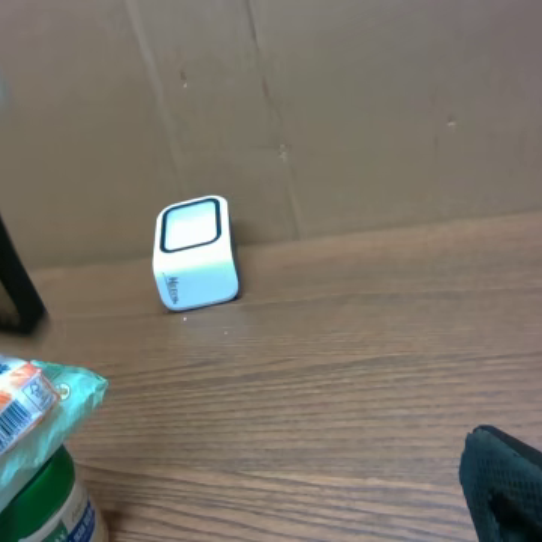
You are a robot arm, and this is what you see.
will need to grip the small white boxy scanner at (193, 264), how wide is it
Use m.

I'd estimate 0.087 meters.

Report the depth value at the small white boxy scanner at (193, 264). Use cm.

Looks like 53.0 centimeters.

